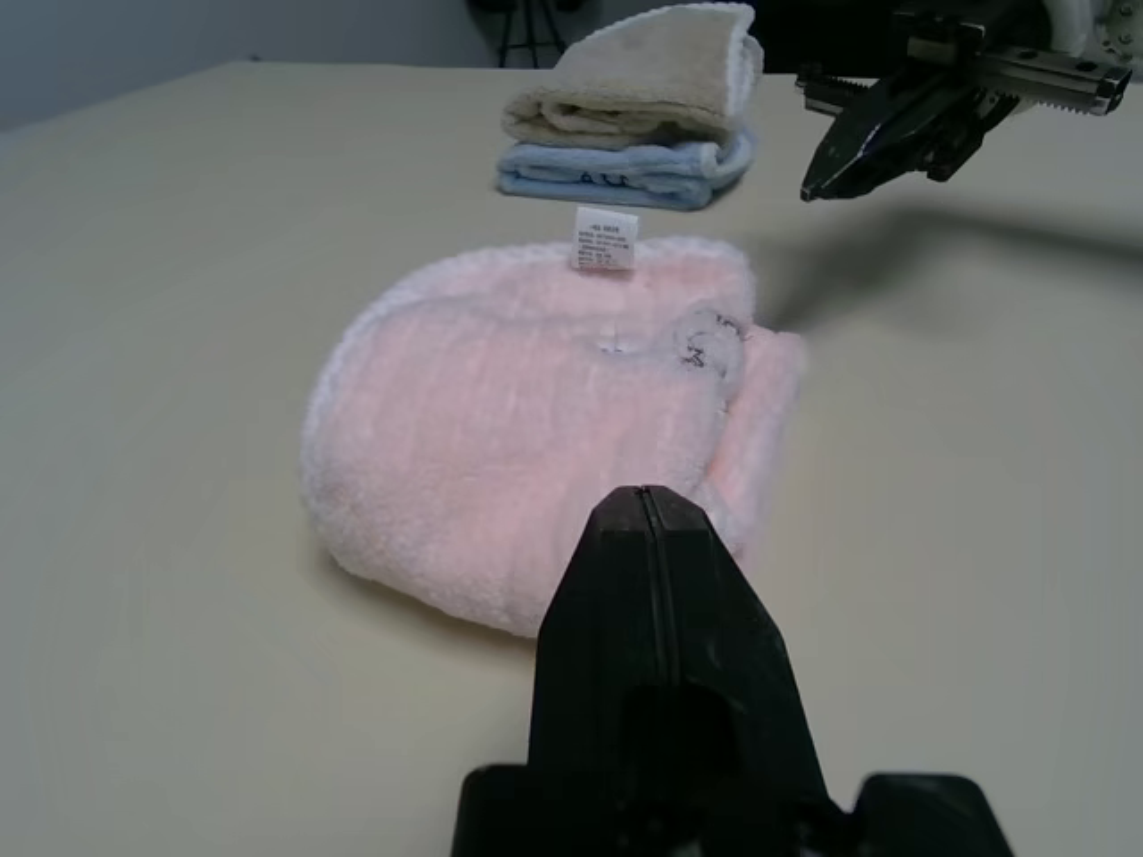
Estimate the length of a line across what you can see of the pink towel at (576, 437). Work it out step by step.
True size ≈ 16.3 cm
Edges: (303, 451), (781, 427)
Size in the image = √((781 − 303)² + (451 − 427)²) = 479 px
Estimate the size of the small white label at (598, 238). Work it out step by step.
True size ≈ 2.3 cm
Edges: (576, 237), (635, 242)
Size in the image = √((635 − 576)² + (242 − 237)²) = 59 px
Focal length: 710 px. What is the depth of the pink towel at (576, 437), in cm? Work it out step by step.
Distance = focal length × true size / size in the image = 710 × 16.3 / 479 = 24.2 cm
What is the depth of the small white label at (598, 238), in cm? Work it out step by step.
Distance = focal length × true size / size in the image = 710 × 2.3 / 59 = 27.7 cm
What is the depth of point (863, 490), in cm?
25.3
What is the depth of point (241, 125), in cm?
71.2
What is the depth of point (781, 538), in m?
0.24
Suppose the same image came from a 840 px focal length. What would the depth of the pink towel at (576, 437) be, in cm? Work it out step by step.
Distance = focal length × true size / size in the image = 840 × 16.3 / 479 = 28.6 cm
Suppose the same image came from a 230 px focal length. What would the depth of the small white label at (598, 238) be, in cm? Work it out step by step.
Distance = focal length × true size / size in the image = 230 × 2.3 / 59 = 9.0 cm
